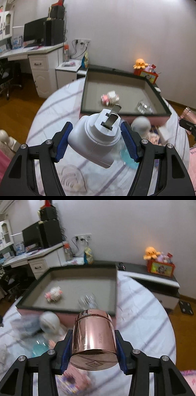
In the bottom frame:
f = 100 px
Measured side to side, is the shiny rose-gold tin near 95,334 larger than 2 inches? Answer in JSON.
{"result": false}
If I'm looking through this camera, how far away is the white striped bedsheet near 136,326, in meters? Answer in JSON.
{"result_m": 0.219}
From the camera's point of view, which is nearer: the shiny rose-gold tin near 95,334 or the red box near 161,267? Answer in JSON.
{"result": "shiny rose-gold tin"}
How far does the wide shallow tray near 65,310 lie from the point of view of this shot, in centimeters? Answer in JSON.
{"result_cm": 20.2}
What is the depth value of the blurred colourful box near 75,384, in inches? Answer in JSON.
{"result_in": 5.2}
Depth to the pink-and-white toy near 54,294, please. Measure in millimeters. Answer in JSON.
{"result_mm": 293}
